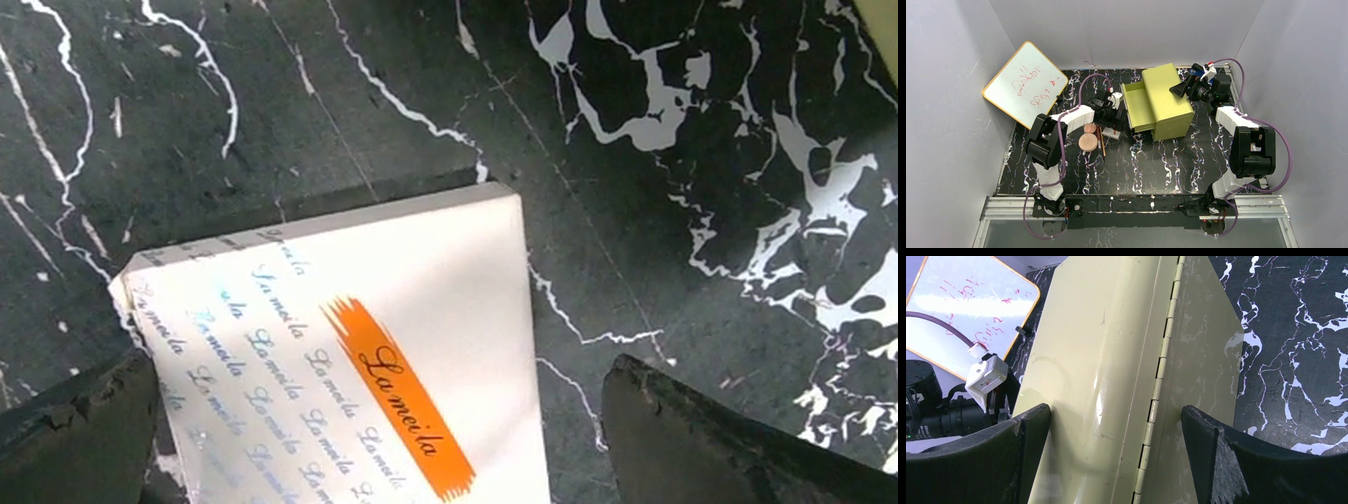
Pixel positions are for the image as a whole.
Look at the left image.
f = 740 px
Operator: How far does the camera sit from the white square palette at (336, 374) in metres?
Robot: approx. 0.150 metres
